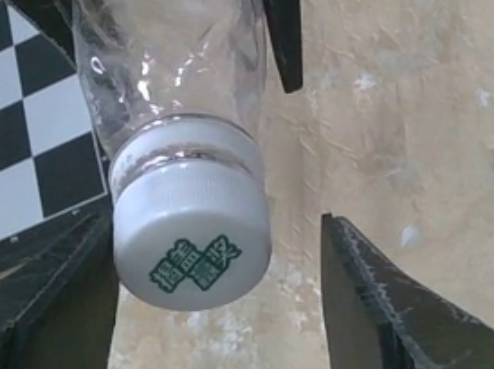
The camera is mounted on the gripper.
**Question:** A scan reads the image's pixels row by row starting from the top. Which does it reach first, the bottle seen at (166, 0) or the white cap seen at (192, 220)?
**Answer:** the bottle

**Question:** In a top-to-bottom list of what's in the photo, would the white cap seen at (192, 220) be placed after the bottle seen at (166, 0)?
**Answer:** yes

